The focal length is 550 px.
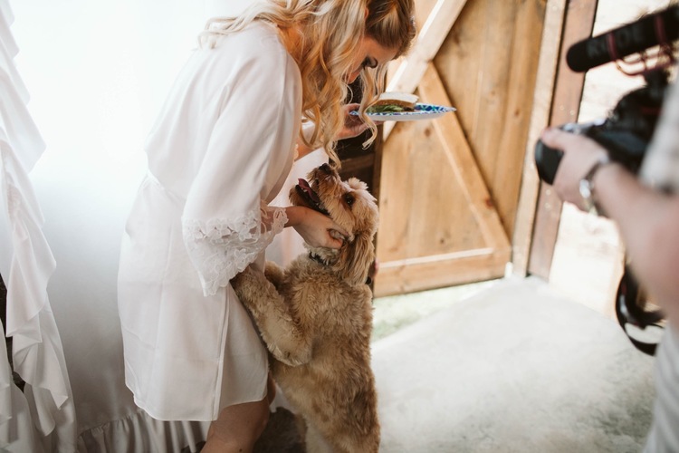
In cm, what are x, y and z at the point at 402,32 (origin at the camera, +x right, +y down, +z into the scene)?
(17, -54, 154)

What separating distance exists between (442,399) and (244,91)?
1.92m

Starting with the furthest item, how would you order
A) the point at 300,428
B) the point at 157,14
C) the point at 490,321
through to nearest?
1. the point at 490,321
2. the point at 300,428
3. the point at 157,14

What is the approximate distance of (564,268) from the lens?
3541 mm

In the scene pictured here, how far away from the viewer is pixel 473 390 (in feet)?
9.00

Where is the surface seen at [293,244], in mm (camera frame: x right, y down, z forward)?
(-196, 76, 2375)

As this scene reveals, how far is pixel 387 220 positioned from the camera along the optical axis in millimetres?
3363

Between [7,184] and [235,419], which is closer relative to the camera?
[7,184]

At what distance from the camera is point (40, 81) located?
1646 millimetres

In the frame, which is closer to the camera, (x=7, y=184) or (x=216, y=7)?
(x=7, y=184)

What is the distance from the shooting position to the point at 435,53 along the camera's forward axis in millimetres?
3127

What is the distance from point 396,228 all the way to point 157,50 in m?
1.96

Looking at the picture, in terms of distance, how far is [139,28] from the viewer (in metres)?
1.75

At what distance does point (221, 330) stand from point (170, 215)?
1.17ft

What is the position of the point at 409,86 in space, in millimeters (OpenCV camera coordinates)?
(388, -774, 3068)

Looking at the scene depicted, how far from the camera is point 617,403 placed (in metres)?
2.67

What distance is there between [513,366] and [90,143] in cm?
229

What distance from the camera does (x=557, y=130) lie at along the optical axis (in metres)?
1.04

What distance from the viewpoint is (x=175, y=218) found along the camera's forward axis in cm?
156

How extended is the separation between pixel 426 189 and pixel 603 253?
1.11 meters

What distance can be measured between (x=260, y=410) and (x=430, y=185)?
198 centimetres

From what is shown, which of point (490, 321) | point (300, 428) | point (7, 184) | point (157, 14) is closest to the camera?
point (7, 184)

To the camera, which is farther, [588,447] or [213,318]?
[588,447]
